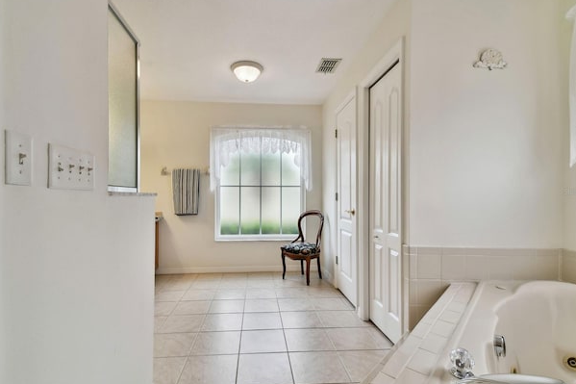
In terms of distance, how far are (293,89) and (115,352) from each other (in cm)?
339

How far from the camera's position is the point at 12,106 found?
0.67 metres

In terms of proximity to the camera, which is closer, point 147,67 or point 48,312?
point 48,312

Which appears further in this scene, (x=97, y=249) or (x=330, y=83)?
(x=330, y=83)

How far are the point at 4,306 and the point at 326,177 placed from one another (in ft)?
12.1

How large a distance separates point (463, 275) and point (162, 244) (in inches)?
148

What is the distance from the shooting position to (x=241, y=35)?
2.51 m

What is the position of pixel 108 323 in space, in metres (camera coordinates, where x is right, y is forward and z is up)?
(-0.70, 1.14, -0.52)

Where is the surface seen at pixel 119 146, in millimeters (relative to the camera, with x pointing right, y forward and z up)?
(-865, 1495, 233)

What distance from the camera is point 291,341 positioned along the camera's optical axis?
225 cm

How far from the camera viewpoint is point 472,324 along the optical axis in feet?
4.15

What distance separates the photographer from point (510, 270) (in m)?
1.81

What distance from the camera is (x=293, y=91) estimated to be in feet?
12.7

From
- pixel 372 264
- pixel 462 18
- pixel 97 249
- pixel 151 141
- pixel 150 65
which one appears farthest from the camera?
pixel 151 141

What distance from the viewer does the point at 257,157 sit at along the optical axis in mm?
4390

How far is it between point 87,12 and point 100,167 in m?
0.55

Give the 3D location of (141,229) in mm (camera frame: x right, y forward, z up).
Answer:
(-748, 1489, -192)

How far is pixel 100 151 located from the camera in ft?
3.66

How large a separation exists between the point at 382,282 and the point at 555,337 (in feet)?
3.48

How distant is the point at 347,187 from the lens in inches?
124

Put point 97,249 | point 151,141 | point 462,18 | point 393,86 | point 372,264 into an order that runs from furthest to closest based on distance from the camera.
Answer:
point 151,141 → point 372,264 → point 393,86 → point 462,18 → point 97,249

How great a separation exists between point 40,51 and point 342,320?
2.68 meters

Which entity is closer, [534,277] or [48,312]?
[48,312]
